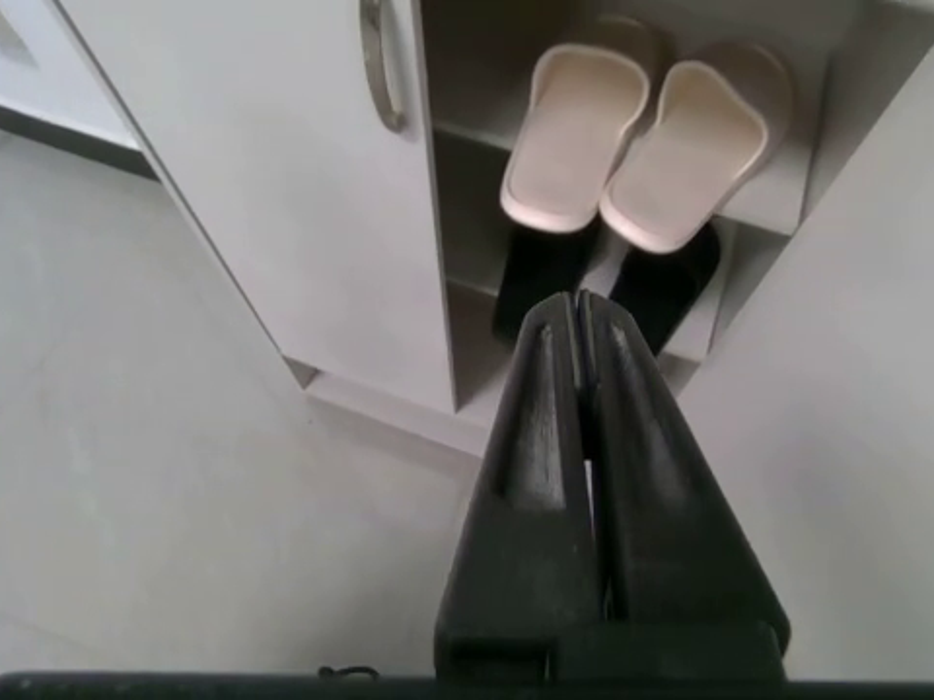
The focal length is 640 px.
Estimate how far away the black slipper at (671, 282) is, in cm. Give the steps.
Physical span ≈ 8.1 cm
Endpoints: (629, 253), (695, 299)
Apparent span = sqrt((695 - 629)^2 + (299 - 253)^2) = 80 px
Distance from the camera = focal length * physical span / apparent span = 640 * 8.1 / 80 = 64.8 cm
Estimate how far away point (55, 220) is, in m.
1.094
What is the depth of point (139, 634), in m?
0.882
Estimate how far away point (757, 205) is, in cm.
49.1
